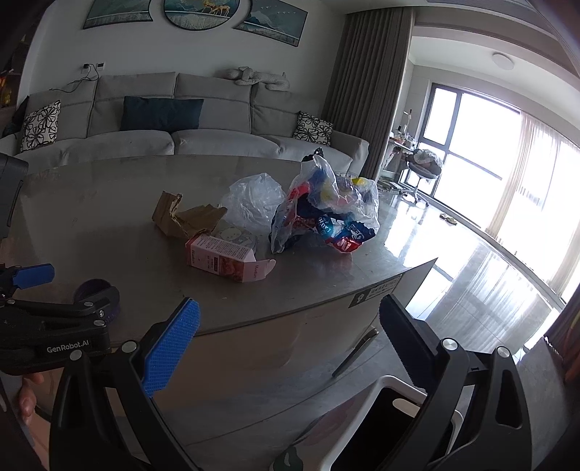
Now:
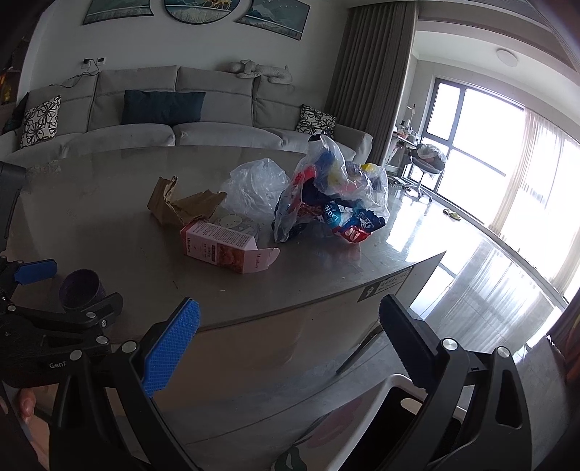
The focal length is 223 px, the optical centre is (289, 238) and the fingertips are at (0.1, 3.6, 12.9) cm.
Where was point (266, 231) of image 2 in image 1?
[264, 242]
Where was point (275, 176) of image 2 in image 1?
[272, 190]
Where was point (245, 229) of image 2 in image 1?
[244, 242]
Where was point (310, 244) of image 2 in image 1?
[305, 254]
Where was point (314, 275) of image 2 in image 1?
[308, 283]
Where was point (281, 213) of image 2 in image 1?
[277, 226]
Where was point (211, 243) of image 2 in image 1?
[213, 256]
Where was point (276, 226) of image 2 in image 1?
[273, 238]
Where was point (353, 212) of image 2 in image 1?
[344, 225]
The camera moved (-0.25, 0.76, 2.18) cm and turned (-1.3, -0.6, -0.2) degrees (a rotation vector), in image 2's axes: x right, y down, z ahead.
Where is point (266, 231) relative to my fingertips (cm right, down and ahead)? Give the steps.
Same point in image 1: (264, 242)
Lens distortion: small
Corrected for the turn = (264, 242) rotated by (1.3, 0.6, 0.2) degrees = (266, 237)
Parallax in y = 237 - 231 = 6 px, too small to triangulate
Depth ~ 26.9 cm
Right of the camera = (x - centre x) * depth / focal length = (266 - 289) * 26.9 / 223 = -2.8 cm
Down from the camera = (y - centre y) * depth / focal length = (231 - 238) * 26.9 / 223 = -0.8 cm
From the fingertips = (right, down, depth) - fingertips = (-2.8, -0.8, 26.9) - (0.1, 3.6, 12.9) = (-2.9, -4.4, 14.0) cm
Between the fingers? no
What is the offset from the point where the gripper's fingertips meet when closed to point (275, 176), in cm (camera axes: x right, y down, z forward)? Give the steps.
Same point in image 1: (272, 190)
Lens distortion: small
Corrected for the turn = (272, 190) rotated by (1.3, 0.6, 0.2) degrees = (274, 185)
Parallax in y = 185 - 176 = 9 px, too small to triangulate
Depth ~ 29.2 cm
Right of the camera ~ -2.0 cm
Down from the camera ~ -8.4 cm
From the fingertips = (right, down, depth) - fingertips = (-2.0, -8.4, 29.2) - (0.1, 3.6, 12.9) = (-2.1, -12.0, 16.3) cm
Between the fingers? no
